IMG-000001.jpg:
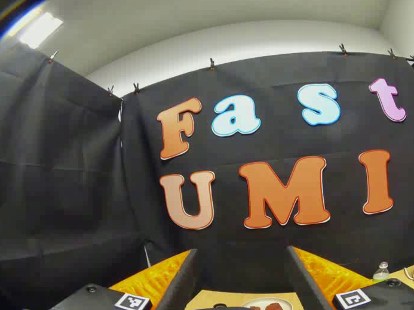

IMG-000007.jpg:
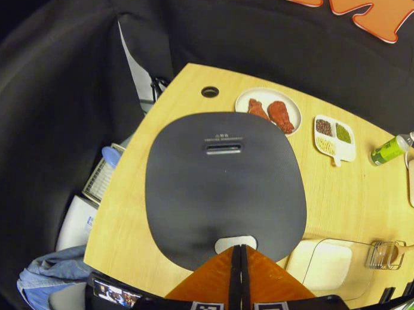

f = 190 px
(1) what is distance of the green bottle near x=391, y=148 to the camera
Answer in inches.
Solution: Depth: 14.3 inches.
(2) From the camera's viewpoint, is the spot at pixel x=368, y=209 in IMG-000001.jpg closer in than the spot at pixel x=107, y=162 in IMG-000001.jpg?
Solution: yes
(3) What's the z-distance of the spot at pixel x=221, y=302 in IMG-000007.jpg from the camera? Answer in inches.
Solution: Roughly 2.4 inches from the viewpoint.
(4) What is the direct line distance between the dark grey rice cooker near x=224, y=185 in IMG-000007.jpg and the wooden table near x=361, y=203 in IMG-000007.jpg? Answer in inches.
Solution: Looks like 17.7 inches.
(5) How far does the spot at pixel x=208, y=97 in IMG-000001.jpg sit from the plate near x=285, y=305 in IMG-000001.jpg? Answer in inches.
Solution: About 44.7 inches, straight-line.
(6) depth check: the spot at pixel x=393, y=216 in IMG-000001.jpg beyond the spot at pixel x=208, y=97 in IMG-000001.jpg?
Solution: no
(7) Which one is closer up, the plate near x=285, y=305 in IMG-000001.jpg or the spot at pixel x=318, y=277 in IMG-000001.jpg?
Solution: The closer one is the spot at pixel x=318, y=277 in IMG-000001.jpg.
